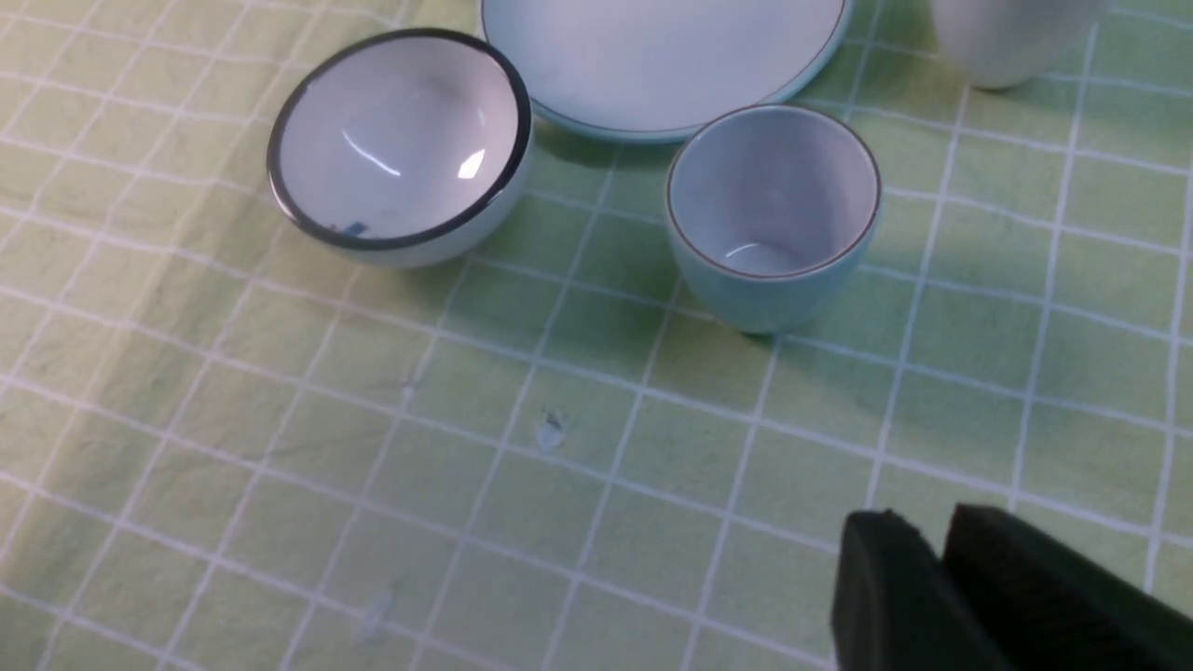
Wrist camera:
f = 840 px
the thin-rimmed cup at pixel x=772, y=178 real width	7.9 cm
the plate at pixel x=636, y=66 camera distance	41.2 cm
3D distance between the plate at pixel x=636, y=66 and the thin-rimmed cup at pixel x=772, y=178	11.9 cm
